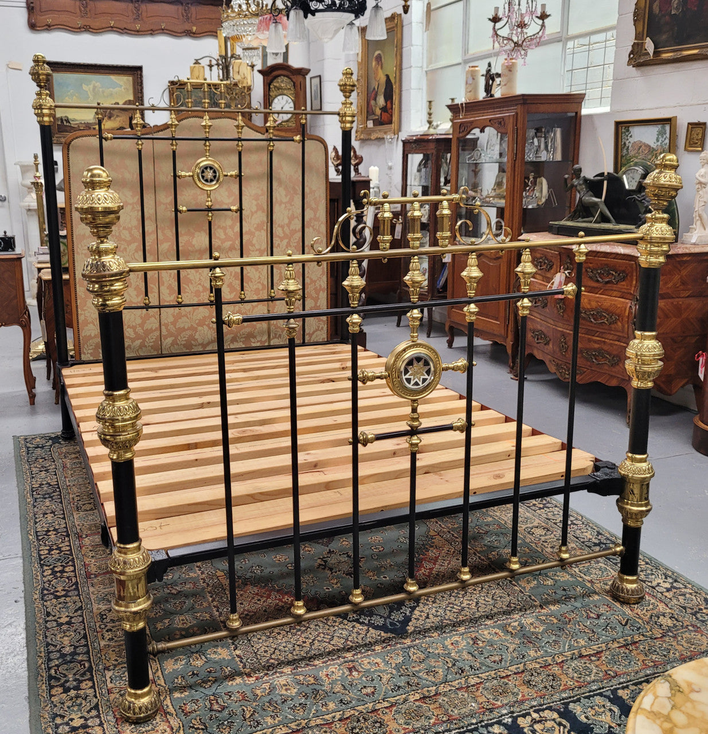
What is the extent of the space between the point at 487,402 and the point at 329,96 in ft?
18.4

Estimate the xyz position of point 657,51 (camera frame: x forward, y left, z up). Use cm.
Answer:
(454, -178, 186)

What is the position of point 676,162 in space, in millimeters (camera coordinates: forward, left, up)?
(2332, -974, 618)

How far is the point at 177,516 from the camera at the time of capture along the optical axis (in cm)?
226

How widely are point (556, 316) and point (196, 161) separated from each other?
2.33m

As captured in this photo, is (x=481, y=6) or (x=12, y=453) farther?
(x=481, y=6)

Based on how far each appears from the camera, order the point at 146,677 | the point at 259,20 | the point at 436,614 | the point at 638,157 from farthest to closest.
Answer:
the point at 259,20 > the point at 638,157 > the point at 436,614 > the point at 146,677

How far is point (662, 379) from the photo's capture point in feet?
13.6

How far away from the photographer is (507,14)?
19.3 feet

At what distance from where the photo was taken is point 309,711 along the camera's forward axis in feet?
6.39

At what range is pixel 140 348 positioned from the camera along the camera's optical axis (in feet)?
13.3

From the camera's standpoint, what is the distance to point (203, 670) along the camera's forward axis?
212cm

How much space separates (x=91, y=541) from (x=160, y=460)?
0.60 metres

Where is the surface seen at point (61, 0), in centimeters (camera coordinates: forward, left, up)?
(880, 334, 418)

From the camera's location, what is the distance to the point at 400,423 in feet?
9.57

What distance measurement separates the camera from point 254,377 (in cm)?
355

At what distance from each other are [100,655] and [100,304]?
1.06m

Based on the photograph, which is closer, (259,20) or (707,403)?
(707,403)

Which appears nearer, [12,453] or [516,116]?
[12,453]

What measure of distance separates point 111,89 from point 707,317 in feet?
25.1

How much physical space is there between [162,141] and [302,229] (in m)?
0.84

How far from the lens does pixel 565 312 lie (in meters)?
4.64

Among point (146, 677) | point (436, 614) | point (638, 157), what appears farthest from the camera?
point (638, 157)
